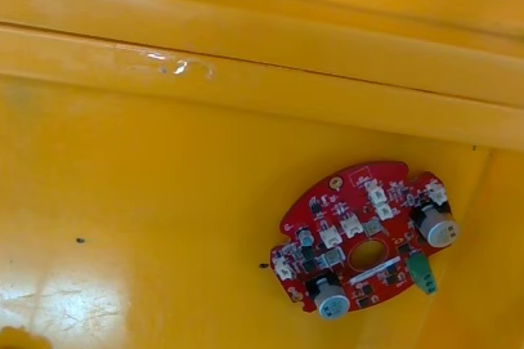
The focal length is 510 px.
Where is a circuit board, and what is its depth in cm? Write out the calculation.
Location: (370, 235)
Endpoints: (271, 260), (451, 213)
Apparent size = √((451 - 271)² + (260 - 213)²) = 186 px
True size ≈ 8.7 cm
Depth = focal length · true size / apparent size = 510 · 8.7 / 186 = 23.9 cm
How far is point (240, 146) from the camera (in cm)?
23.8
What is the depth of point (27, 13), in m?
0.150
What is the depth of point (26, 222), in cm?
24.8
